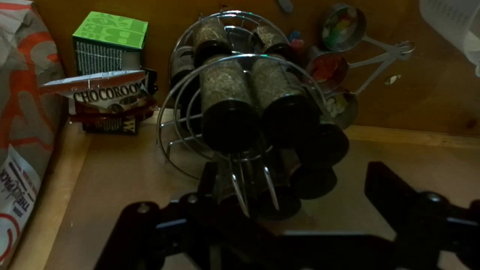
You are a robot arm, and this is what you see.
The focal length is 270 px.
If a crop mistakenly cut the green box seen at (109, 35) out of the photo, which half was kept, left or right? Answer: right
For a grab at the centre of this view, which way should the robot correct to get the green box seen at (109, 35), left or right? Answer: left
